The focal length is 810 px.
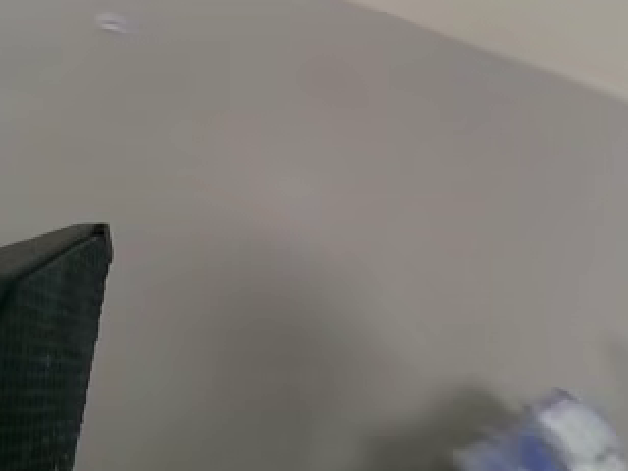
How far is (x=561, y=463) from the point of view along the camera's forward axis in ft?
0.50

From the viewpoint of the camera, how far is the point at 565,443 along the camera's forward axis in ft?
0.50

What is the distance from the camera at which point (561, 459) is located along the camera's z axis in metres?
0.15

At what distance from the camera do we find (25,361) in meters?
0.07
